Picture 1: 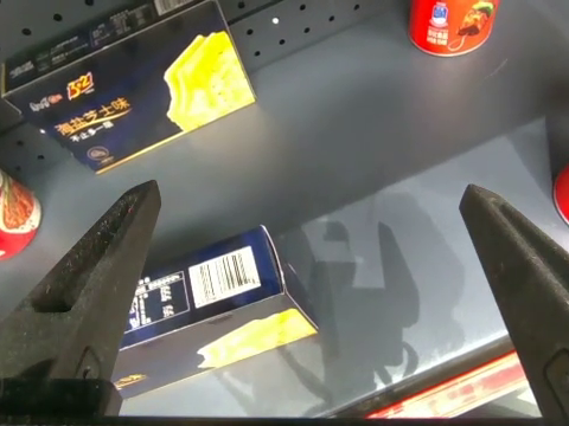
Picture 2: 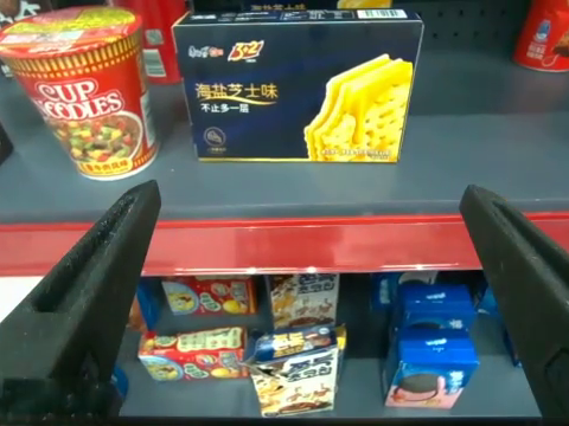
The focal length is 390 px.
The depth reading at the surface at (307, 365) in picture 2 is 0.472 m.
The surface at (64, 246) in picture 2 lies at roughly 0.277 m from the camera.
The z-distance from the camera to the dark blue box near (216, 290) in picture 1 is 0.166 m.
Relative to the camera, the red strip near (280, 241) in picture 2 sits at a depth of 0.267 m.
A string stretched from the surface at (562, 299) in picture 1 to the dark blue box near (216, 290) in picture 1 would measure 0.123 m.
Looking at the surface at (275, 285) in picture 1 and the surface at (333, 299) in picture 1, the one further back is the surface at (333, 299) in picture 1.
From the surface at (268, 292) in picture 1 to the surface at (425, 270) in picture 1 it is 0.138 m.
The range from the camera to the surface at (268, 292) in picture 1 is 0.162 m.
